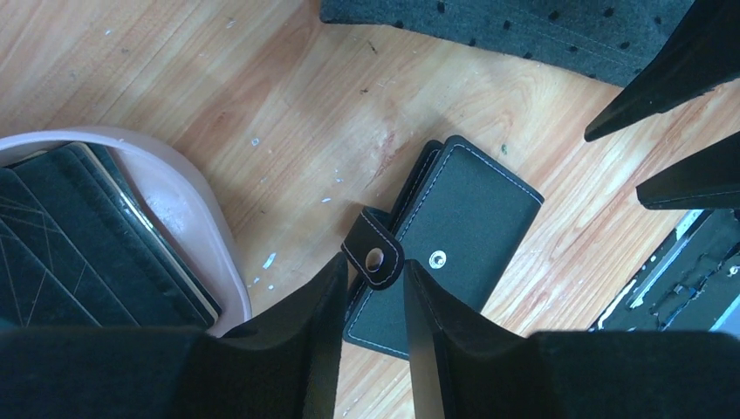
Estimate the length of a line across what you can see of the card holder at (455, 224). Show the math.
Actual size: about 10.4 cm
Edge pixels: (369, 348), (484, 154)
Size in pixels = sqrt((484 - 369)^2 + (348 - 154)^2) = 226 px
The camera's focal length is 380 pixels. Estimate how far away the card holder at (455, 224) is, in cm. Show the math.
Depth = focal length * actual size / size in pixels = 380 * 10.4 / 226 = 17.5 cm
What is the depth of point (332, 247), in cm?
18.2
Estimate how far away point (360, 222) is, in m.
0.164
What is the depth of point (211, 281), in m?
0.163
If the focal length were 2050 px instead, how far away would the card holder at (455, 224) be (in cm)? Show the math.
Depth = focal length * actual size / size in pixels = 2050 * 10.4 / 226 = 94.3 cm
